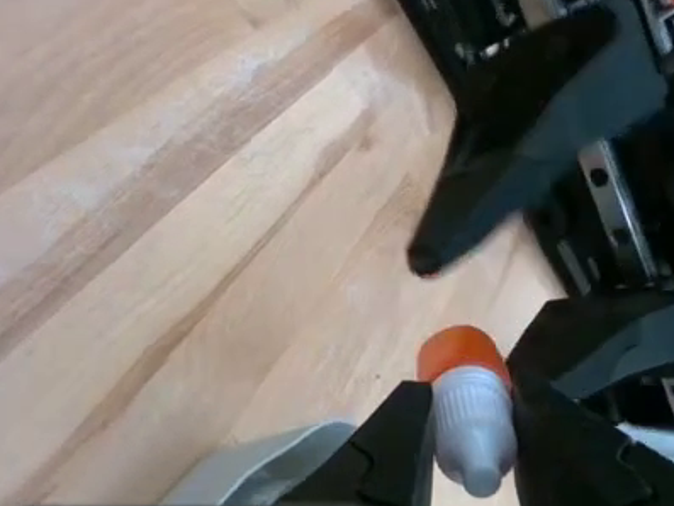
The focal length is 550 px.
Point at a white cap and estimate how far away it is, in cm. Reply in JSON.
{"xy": [472, 404], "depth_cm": 10.1}
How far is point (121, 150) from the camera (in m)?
0.256
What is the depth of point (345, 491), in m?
0.062
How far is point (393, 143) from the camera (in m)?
0.422
